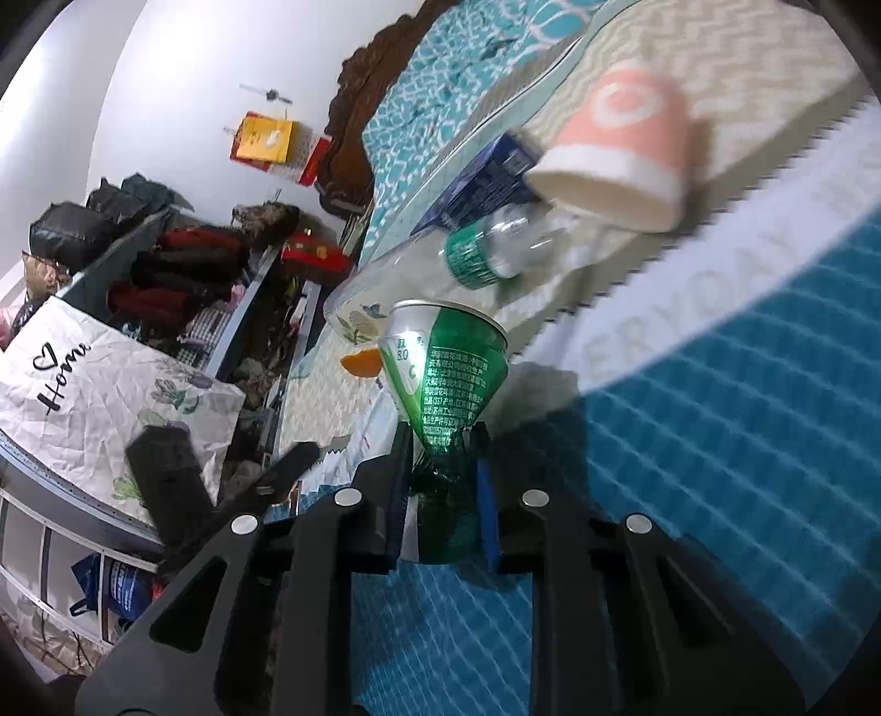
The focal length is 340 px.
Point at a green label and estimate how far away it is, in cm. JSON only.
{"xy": [485, 248], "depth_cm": 17.1}
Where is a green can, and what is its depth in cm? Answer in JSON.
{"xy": [446, 375], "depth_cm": 11.5}
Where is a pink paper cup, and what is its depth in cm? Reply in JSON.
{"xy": [617, 149], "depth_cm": 9.4}
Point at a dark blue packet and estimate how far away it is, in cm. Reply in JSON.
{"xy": [485, 182], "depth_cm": 18.6}
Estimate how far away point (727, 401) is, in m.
0.075
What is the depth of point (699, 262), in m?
0.096
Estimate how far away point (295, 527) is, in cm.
6.9
